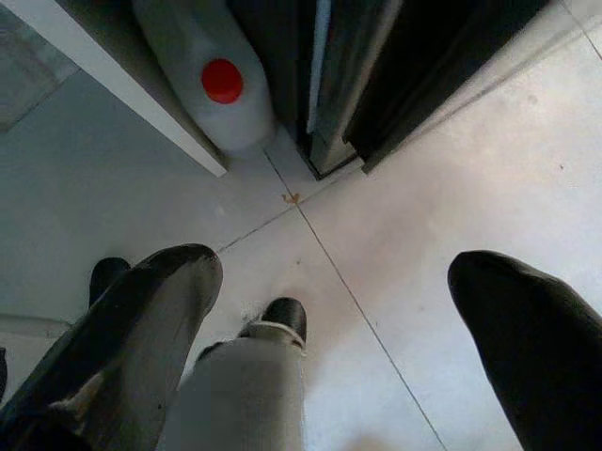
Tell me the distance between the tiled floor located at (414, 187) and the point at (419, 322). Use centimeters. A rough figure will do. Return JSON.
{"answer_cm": 22}
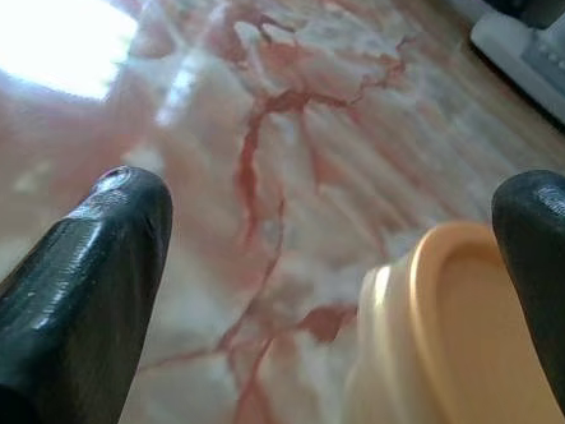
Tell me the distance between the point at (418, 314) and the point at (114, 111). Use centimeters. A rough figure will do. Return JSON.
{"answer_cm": 15}
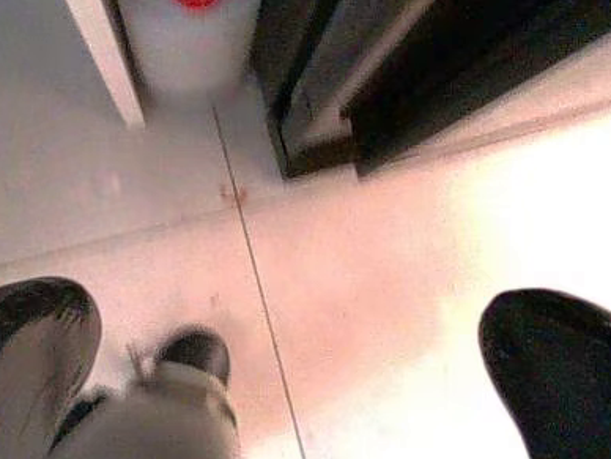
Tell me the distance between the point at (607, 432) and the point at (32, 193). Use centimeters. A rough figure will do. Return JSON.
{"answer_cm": 60}
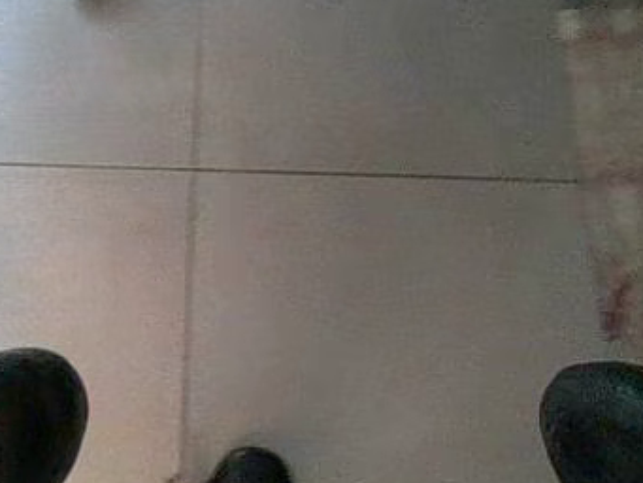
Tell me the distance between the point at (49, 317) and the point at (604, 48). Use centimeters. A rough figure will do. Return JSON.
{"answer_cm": 51}
